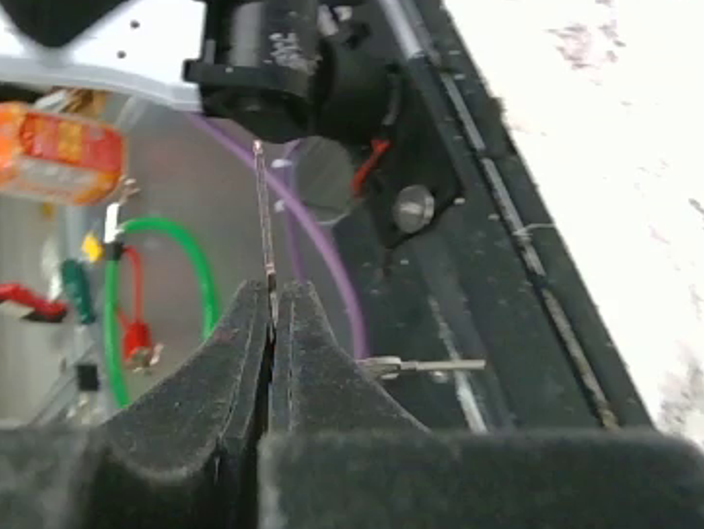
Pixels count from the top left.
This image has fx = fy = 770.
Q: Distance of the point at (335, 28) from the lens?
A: Somewhere near 54.6 cm.
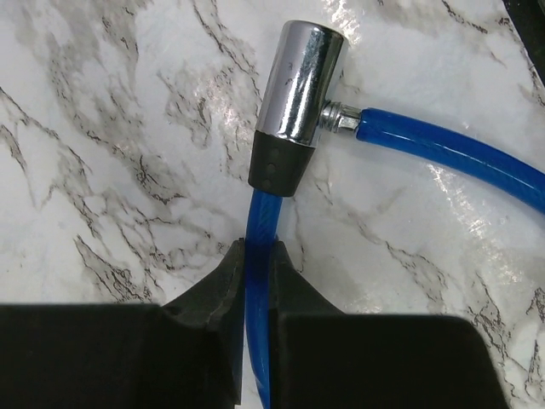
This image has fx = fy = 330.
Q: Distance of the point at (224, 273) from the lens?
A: Somewhere near 10.4 cm.
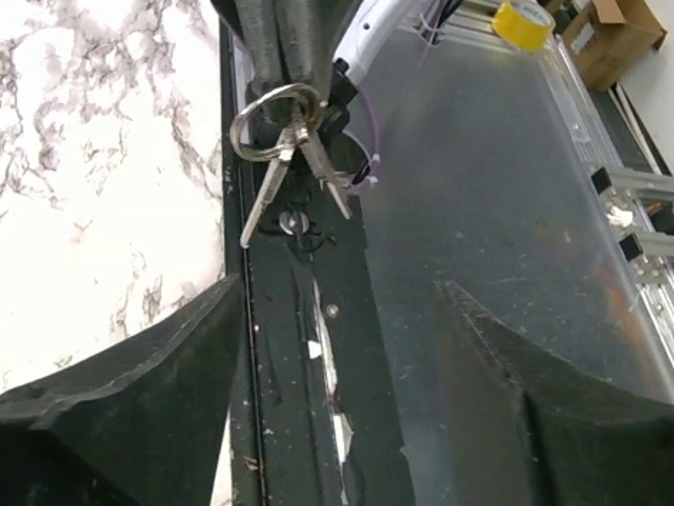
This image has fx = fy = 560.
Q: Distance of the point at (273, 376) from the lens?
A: Somewhere near 48.7 cm.
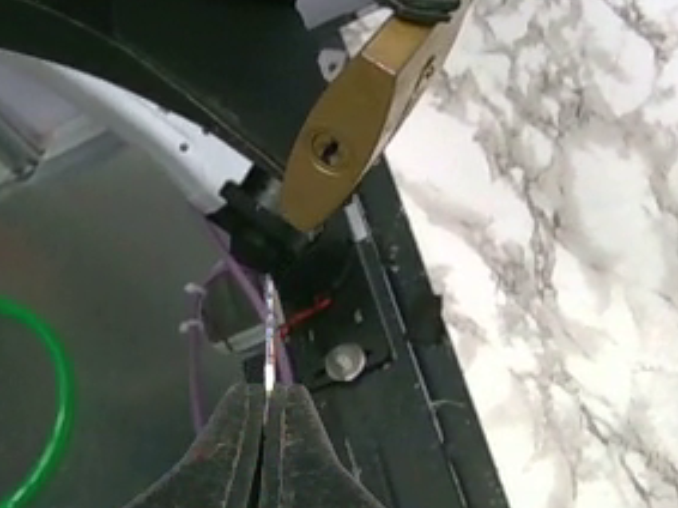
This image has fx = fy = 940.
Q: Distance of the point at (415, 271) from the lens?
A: Somewhere near 71.3 cm.
